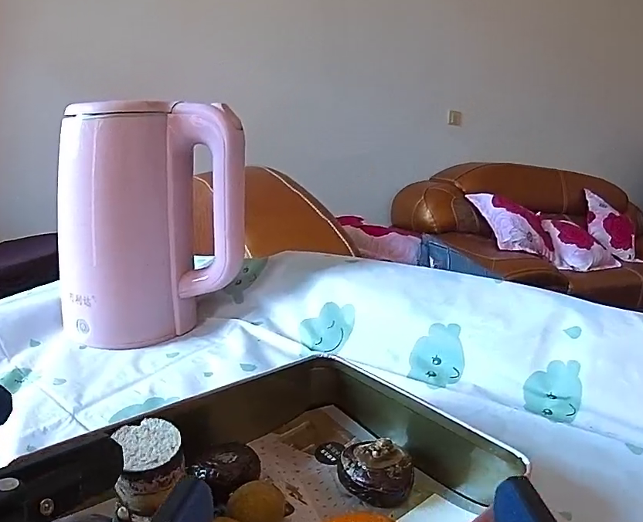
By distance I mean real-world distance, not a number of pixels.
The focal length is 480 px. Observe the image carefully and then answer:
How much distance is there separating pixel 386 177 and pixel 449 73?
74.6 centimetres

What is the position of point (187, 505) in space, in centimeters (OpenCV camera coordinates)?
(-3.0, 5.1, 8.9)

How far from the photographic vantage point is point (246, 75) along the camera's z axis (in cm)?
215.8

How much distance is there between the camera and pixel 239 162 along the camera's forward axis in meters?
0.38

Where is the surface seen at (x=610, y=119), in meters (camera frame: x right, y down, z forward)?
(2.174, -1.212, 3.081)

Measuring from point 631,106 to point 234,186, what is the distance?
13.098 ft

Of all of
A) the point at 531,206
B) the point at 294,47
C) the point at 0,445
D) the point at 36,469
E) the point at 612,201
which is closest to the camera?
the point at 36,469

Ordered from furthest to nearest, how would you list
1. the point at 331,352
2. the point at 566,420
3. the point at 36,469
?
the point at 331,352 > the point at 566,420 > the point at 36,469

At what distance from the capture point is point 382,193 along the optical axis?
8.404ft

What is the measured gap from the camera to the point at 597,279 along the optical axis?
2.04 metres

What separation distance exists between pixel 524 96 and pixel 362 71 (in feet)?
3.76

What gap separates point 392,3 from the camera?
7.640ft

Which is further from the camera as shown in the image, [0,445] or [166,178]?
[166,178]

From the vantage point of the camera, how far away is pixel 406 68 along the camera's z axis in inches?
96.33

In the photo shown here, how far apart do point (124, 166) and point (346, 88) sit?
7.137 ft

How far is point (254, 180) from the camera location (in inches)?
51.57

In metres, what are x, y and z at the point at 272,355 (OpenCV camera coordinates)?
(-0.039, 0.075, 0.372)

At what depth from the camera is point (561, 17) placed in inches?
107.70

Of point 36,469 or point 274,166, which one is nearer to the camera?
point 36,469

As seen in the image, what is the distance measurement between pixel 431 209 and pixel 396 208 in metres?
0.25

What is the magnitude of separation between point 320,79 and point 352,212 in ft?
2.39

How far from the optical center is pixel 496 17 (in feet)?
8.43

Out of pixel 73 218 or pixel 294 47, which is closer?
pixel 73 218
